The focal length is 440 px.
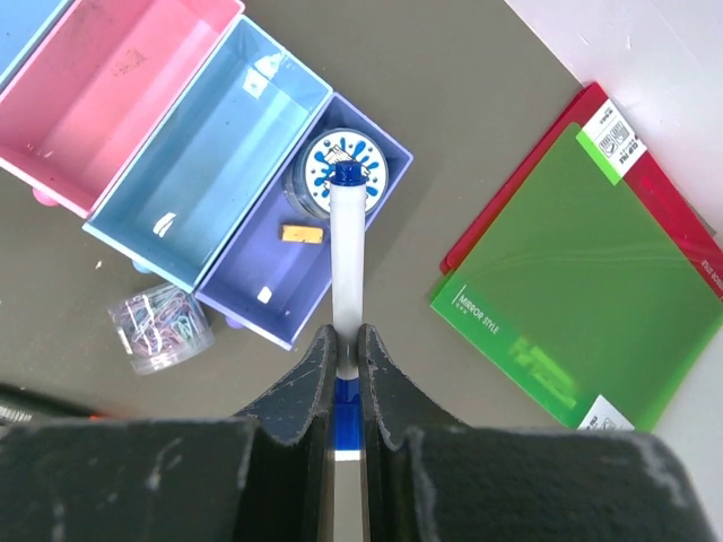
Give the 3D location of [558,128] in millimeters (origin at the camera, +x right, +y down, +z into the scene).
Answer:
(194, -145, 433)

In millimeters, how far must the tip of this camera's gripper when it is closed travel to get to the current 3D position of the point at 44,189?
220

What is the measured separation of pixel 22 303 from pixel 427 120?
0.358 m

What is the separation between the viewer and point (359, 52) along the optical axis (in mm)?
377

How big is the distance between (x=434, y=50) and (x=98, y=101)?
280 mm

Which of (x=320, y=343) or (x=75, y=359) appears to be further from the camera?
(x=75, y=359)

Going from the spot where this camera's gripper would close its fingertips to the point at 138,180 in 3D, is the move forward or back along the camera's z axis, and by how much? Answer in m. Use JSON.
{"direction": "forward", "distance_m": 0.152}

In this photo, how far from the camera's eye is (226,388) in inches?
14.60

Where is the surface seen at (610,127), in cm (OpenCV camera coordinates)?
(25.2, -15.0, 44.4)

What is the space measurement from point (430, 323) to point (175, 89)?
0.960 feet

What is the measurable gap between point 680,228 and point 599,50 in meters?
0.225

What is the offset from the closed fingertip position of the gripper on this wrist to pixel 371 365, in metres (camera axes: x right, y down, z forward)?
(0.006, 0.001, -0.044)

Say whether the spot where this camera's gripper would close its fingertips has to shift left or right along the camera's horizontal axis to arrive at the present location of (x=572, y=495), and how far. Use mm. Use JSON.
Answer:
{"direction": "right", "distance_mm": 19}

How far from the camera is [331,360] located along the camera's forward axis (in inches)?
4.33

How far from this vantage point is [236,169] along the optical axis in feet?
1.159

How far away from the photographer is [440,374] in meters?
0.428

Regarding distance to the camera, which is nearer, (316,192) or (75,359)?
(316,192)

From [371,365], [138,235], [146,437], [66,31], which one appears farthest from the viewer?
[138,235]

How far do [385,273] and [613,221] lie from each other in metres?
0.255

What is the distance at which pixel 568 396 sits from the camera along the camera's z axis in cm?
46.3

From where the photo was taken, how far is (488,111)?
1.370ft

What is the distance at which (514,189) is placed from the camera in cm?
42.8

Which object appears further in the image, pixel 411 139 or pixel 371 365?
pixel 411 139

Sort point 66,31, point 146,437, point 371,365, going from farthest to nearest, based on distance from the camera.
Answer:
point 66,31 → point 371,365 → point 146,437

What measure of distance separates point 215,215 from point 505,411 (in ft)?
1.118

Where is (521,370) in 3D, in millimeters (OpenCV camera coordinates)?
(160, 96, 442)

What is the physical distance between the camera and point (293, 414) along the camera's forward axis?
0.254 feet
